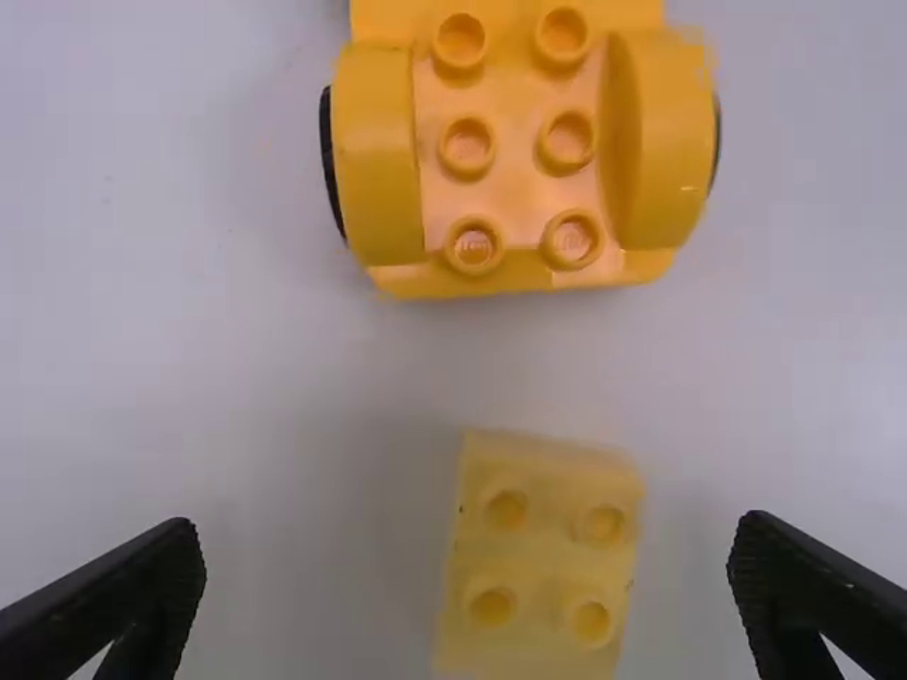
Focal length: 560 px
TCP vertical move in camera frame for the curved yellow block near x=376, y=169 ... Up.
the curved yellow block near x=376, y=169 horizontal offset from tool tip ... Left by 13 mm.
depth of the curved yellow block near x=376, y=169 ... 78 mm.
